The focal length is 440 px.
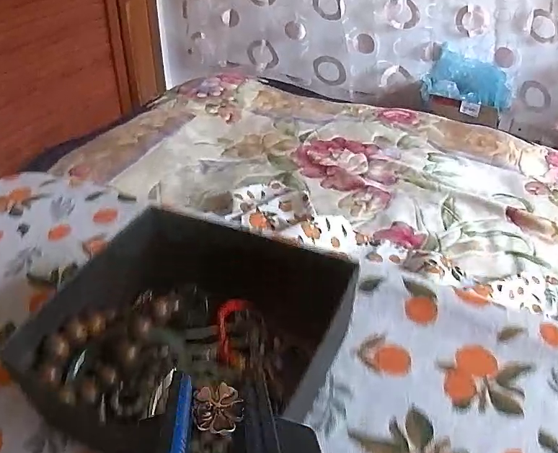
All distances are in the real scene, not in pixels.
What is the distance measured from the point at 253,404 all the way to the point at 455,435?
14.9 cm

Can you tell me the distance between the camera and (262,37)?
1.995 meters

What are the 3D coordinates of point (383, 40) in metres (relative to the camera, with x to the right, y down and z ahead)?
(0.478, -0.823, 1.809)

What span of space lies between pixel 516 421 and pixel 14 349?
25.9 centimetres

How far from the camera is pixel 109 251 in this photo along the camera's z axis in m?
0.226

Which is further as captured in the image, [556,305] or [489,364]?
[556,305]

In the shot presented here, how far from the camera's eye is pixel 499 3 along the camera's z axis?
4.999 ft

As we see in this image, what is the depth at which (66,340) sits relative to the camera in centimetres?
19.6

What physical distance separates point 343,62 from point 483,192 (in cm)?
119.0

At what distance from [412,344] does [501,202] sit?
81.1 centimetres

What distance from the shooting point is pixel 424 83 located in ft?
5.778

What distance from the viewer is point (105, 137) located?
40.49 inches

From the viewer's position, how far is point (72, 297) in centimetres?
20.5

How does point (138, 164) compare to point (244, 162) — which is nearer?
point (138, 164)

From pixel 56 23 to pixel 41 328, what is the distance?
1.053m

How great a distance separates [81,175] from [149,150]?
0.621 feet

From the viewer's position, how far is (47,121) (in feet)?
3.319

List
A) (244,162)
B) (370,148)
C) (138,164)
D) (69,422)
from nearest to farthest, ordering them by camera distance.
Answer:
(69,422) → (138,164) → (244,162) → (370,148)

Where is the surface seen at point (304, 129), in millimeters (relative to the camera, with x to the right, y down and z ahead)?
(74, -265, 1202)

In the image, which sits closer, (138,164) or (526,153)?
(138,164)

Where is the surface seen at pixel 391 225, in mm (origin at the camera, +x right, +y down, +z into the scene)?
(214, -6, 829)

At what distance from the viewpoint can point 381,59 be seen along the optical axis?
73.35 inches

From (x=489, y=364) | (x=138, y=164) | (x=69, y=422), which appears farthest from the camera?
(x=138, y=164)
